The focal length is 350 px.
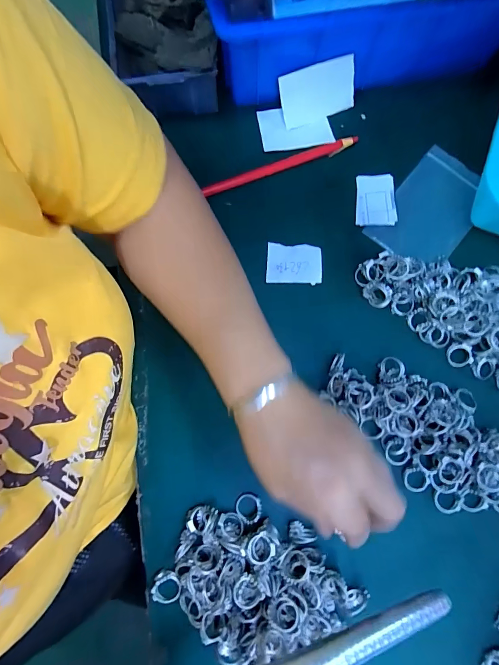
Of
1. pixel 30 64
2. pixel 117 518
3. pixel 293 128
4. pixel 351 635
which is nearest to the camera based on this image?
pixel 30 64

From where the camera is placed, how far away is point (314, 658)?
19.2 centimetres

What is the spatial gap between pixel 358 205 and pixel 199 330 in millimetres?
215

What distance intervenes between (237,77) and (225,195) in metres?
0.11

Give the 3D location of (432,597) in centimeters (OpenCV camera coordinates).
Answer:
(10.5, 15.3, 19.9)

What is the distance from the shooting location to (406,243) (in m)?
0.34

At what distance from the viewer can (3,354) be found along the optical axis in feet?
0.48

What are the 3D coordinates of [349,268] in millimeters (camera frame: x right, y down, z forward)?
(96, -61, 333)

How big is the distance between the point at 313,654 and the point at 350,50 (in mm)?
464

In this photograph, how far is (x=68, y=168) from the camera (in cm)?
16.9

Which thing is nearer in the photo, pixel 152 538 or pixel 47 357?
pixel 47 357

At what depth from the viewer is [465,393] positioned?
0.31m

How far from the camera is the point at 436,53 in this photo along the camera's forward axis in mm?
333

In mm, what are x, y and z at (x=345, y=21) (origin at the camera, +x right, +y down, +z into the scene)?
(81, -264, 293)

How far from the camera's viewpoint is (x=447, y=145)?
352 millimetres

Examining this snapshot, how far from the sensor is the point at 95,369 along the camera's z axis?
0.20 meters

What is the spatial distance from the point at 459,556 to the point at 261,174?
1.296ft

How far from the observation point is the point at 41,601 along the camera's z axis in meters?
0.20

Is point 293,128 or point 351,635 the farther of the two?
point 293,128

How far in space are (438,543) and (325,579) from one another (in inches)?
4.32

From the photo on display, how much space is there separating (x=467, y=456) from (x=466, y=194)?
252 mm

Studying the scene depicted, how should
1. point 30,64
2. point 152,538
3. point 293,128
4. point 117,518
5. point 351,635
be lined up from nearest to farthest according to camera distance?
point 30,64 < point 351,635 < point 152,538 < point 117,518 < point 293,128

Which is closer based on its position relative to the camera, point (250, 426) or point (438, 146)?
point (250, 426)
